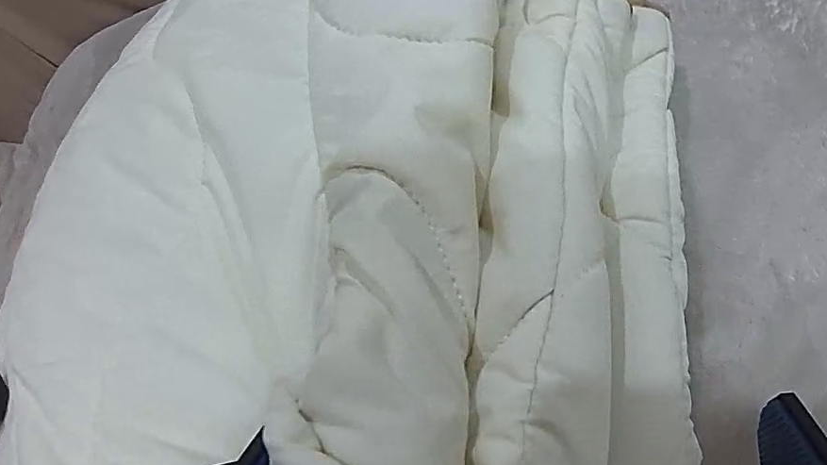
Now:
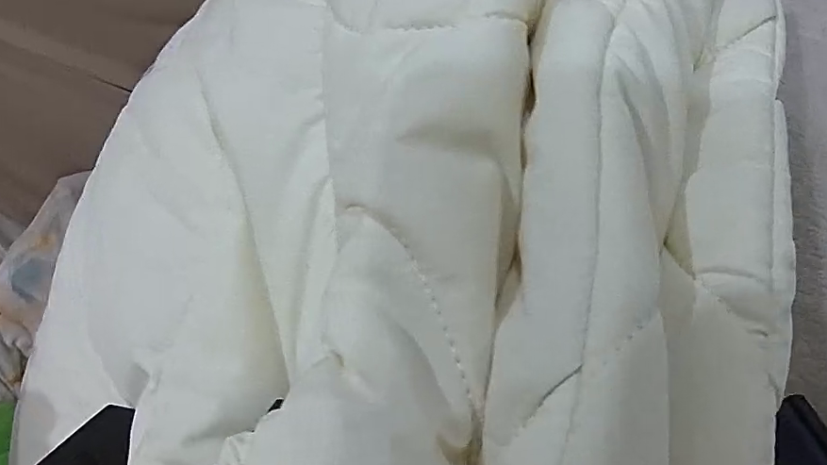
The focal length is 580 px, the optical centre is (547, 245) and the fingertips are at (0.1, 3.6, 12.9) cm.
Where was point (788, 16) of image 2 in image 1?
[679, 51]
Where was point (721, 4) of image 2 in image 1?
[630, 40]
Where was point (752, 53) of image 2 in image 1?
[650, 74]
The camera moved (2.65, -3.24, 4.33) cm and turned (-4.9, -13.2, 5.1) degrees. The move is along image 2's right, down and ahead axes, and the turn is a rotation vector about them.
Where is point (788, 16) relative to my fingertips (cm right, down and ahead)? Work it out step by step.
Match in image 1: (679, 51)
Lens distortion: too large to triangulate
Estimated depth ≈ 16.4 cm
Right of the camera ≈ 7.7 cm
Down from the camera ≈ -7.3 cm
From the fingertips = (right, down, depth) - fingertips = (7.7, -7.3, 16.4) - (0.1, 3.6, 12.9) = (7.6, -10.9, 3.5) cm
Between the fingers? no
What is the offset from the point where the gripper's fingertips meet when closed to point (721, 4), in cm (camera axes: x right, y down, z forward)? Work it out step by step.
Match in image 1: (630, 40)
Lens distortion: too large to triangulate
Estimated depth ≈ 12.4 cm
Right of the camera ≈ 4.1 cm
Down from the camera ≈ -5.7 cm
From the fingertips = (right, down, depth) - fingertips = (4.1, -5.7, 12.4) - (0.1, 3.6, 12.9) = (4.0, -9.3, -0.5) cm
Between the fingers? no
